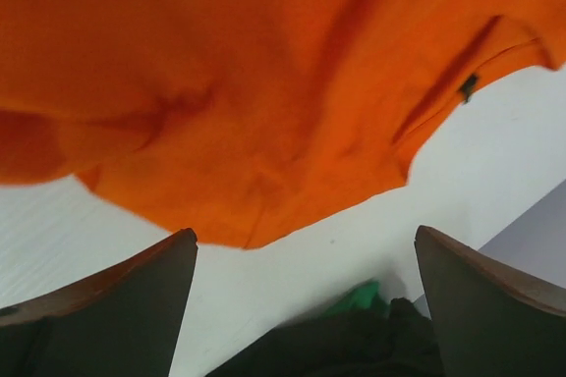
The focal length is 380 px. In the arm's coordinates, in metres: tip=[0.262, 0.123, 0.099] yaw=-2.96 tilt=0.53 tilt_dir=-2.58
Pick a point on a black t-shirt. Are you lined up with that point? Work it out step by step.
Black t-shirt: pixel (326, 364)
Going straight down, the gripper lands at: (240, 148)
Offset right in the picture ≈ 0.043 m
Offset up in the picture ≈ -0.224 m
Picture right, in the arm's axes = (cos(yaw), sin(yaw)) = (cos(-2.96), sin(-2.96)) = (-0.984, -0.181)
Picture up, in the arm's axes = (-sin(yaw), cos(yaw)) = (0.181, -0.984)
Move = offset right × picture right + offset up × picture up = 0.043 × (-0.984, -0.181) + (-0.224) × (0.181, -0.984) = (-0.083, 0.213) m
New position = tip + move = (0.262, 0.123) + (-0.083, 0.213) = (0.179, 0.336) m
Distance to move = √((-0.083)² + 0.213²) = 0.229 m
Lined up (within 0.02 m)? 0.229 ≥ 0.02, so no
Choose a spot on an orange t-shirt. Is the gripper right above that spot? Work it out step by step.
Orange t-shirt: pixel (239, 80)
Going straight down, the gripper lands at: (240, 148)
Offset right in the picture ≈ 0.007 m
Offset up in the picture ≈ 0.032 m
Picture right, in the arm's axes = (cos(yaw), sin(yaw)) = (cos(-2.96), sin(-2.96)) = (-0.984, -0.181)
Picture up, in the arm's axes = (-sin(yaw), cos(yaw)) = (0.181, -0.984)
Move = offset right × picture right + offset up × picture up = 0.007 × (-0.984, -0.181) + 0.032 × (0.181, -0.984) = (-0.001, -0.033) m
New position = tip + move = (0.262, 0.123) + (-0.001, -0.033) = (0.261, 0.090) m
Distance to move = √((-0.001)² + (-0.033)²) = 0.033 m
Lined up (within 0.02 m)? 0.033 ≥ 0.02, so no
